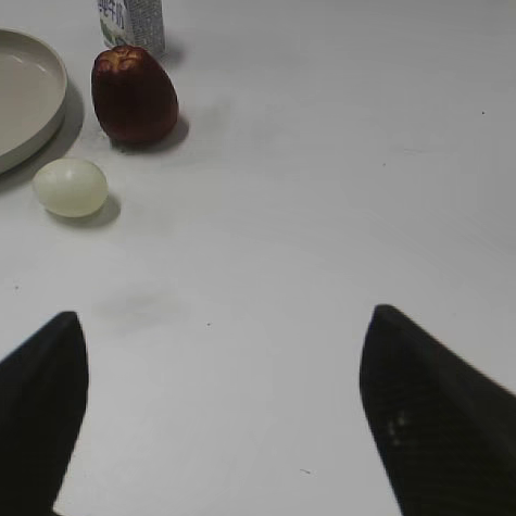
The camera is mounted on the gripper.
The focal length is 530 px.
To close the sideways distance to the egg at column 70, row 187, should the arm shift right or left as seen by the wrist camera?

Left

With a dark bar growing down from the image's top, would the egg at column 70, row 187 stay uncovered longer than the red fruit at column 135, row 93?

Yes

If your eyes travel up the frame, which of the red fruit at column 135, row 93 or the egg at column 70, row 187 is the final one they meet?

The red fruit

